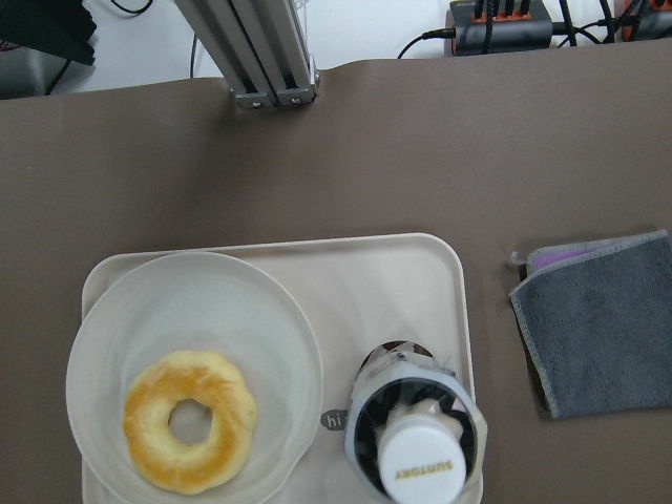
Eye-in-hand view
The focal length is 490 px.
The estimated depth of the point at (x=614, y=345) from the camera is 360 mm.
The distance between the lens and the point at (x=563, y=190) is 386 mm.
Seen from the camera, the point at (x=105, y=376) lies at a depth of 388 mm.
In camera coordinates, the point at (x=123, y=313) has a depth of 390 mm.
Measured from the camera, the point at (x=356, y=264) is 392 mm away.
